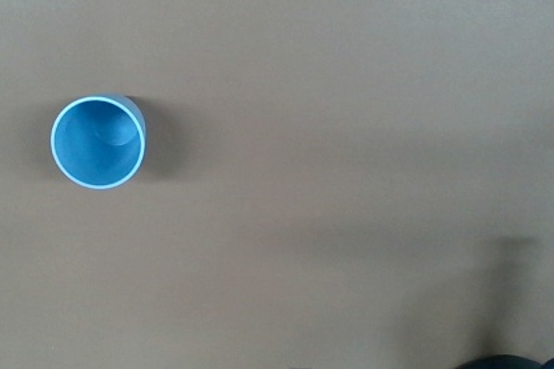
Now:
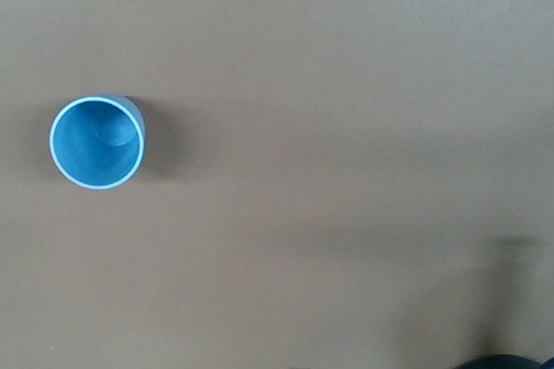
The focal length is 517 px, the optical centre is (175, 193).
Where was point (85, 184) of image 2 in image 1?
[87, 184]
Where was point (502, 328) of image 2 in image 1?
[503, 328]
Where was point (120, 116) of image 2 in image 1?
[121, 116]
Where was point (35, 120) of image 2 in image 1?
[36, 120]
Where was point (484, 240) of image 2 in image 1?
[484, 240]
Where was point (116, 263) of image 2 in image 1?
[117, 262]
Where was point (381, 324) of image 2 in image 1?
[382, 324]
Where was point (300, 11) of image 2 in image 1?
[301, 11]
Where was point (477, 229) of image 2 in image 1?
[478, 230]
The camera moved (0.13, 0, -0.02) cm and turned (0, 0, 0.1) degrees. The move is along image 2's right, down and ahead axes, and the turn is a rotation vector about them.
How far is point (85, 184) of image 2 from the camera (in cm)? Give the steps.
Same point in image 1: (87, 184)
Lens distortion: small
With the camera's turn undone = (87, 184) rotated by (0, 0, -0.1) degrees = (87, 184)
Shift in x = 87 - 85 = 2 px, too small to triangulate
Depth by eye: about 44.3 cm
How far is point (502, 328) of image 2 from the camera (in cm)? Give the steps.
Same point in image 1: (503, 328)
Lens distortion: small
With the camera's turn undone = (503, 328) rotated by (0, 0, -0.1) degrees = (503, 327)
Shift in x = 503 - 502 = 1 px, too small to triangulate
Depth by eye: about 59.0 cm
